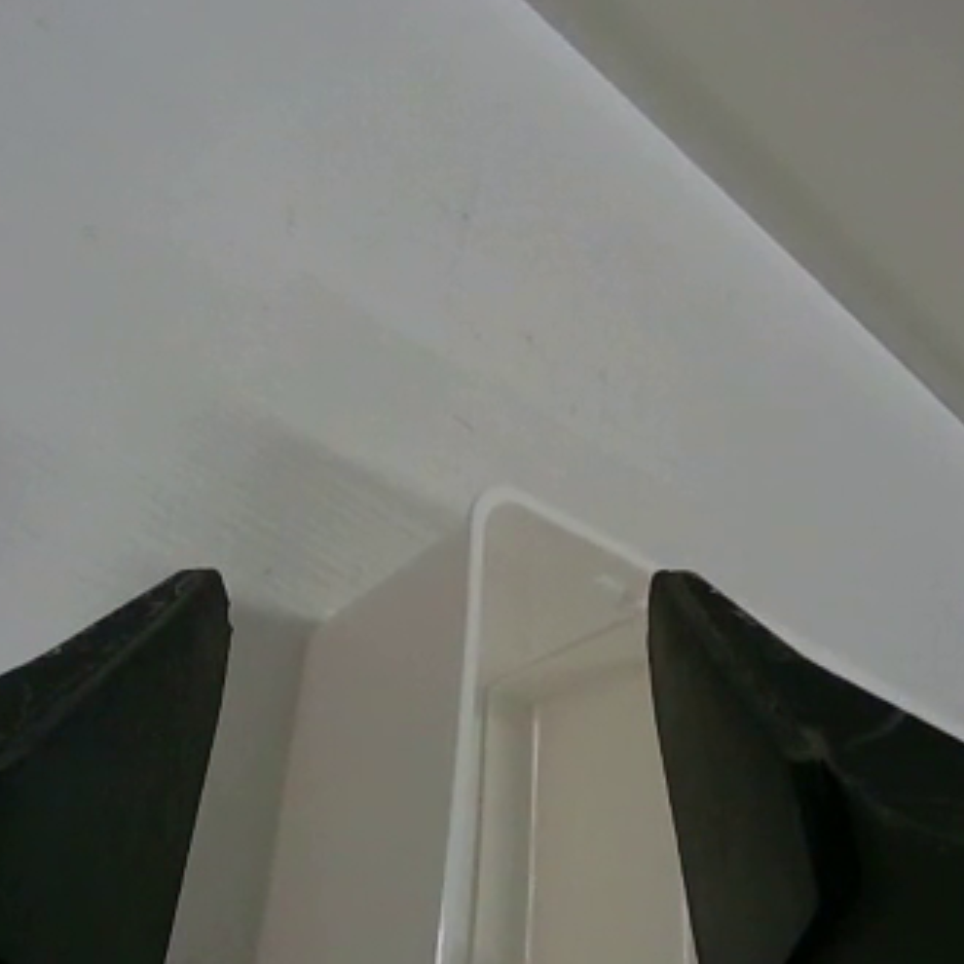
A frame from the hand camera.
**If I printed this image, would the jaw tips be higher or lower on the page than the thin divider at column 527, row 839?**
higher

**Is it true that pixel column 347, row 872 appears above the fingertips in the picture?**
no

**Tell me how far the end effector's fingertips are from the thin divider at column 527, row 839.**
9.4 inches

